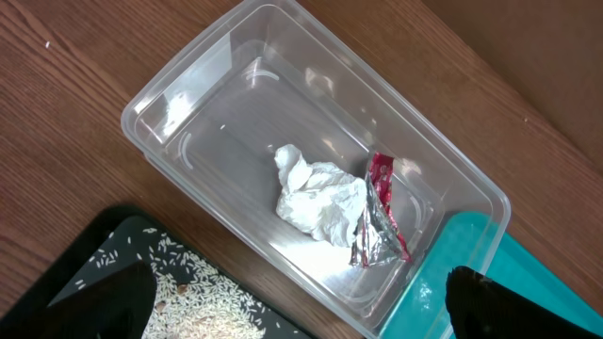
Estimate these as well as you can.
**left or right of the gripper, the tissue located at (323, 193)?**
Right

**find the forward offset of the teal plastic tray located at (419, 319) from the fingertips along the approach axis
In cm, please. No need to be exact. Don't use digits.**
Seventeen centimetres

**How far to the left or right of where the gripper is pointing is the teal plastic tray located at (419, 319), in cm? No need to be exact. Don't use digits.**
Right: fourteen centimetres

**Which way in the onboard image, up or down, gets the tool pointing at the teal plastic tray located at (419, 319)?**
Down

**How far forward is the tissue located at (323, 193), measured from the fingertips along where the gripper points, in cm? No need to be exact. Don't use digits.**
Twenty centimetres

